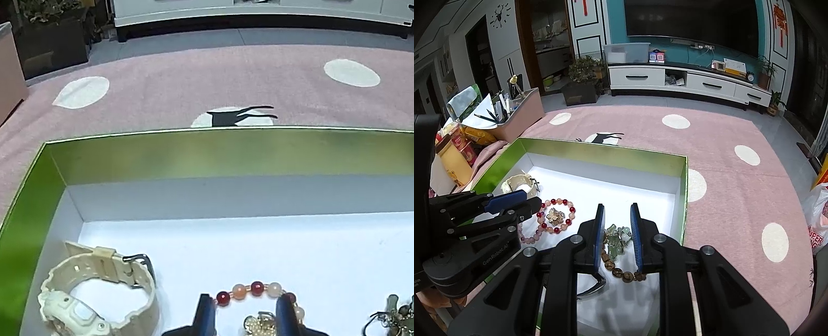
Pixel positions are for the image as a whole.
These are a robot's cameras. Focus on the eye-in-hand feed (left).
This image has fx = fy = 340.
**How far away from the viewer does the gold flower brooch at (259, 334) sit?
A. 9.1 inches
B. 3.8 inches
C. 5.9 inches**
C

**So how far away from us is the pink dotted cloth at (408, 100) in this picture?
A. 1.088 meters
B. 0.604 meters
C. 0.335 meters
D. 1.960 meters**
C

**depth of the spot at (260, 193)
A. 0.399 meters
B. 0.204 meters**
B

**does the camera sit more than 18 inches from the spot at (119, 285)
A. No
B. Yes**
A

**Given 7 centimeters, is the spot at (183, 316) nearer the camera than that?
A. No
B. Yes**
A

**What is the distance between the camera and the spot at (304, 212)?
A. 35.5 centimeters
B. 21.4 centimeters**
B

